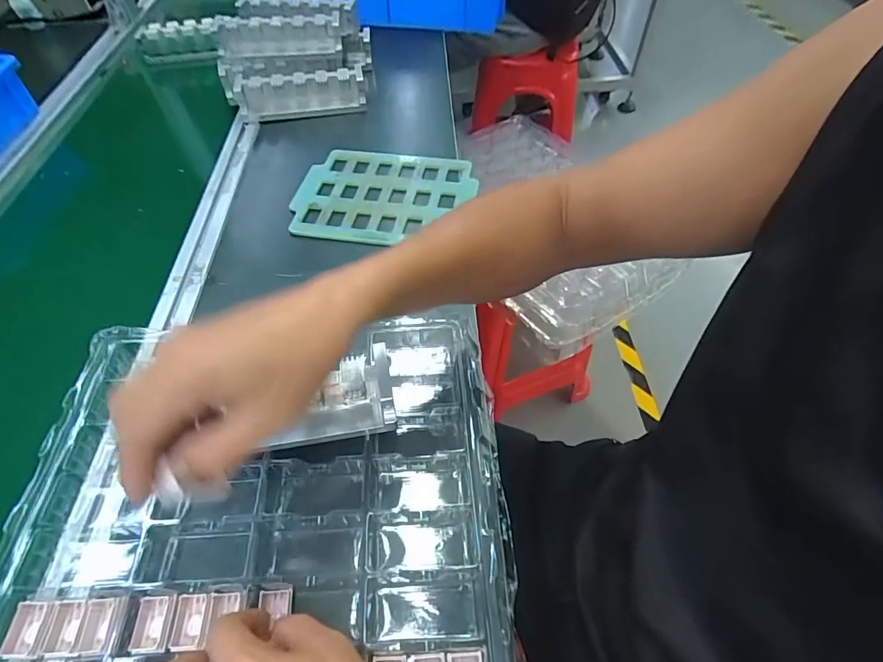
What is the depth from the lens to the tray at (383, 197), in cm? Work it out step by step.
Edges: (300, 182), (475, 197)
Physical size across the line of sight ≈ 22.4 cm
Size in pixels = sqrt((475 - 300)^2 + (197 - 182)^2) = 176 px
Focal length ≈ 440 px
Distance from the camera = focal length * physical size / size in pixels = 440 * 22.4 / 176 = 56.0 cm
